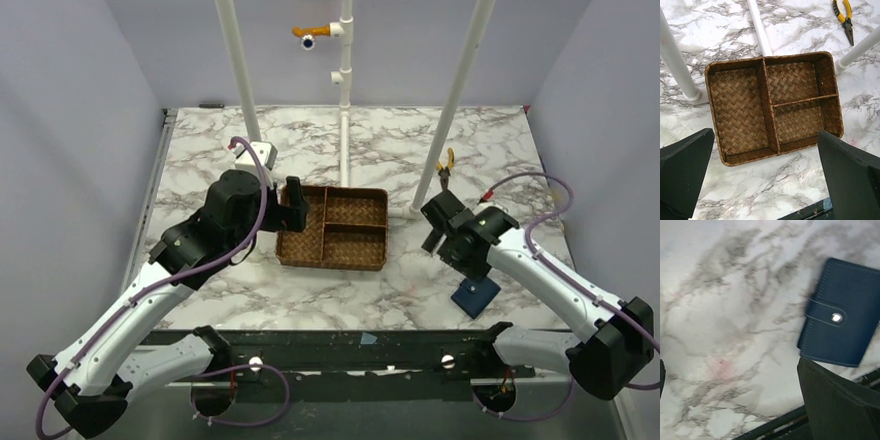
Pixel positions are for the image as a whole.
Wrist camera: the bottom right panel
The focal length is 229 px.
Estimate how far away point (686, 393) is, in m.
0.301
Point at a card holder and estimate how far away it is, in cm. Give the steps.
Pixel: (849, 313)
Opposite edges: (822, 361), (863, 266)
Apparent span = √((863 - 822)² + (361 - 266)²) = 103 px
Real span ≈ 10.4 cm
Distance from the camera = focal length × real span / apparent span = 229 × 10.4 / 103 = 23.1 cm
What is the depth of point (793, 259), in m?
0.237
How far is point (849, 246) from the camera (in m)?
0.229
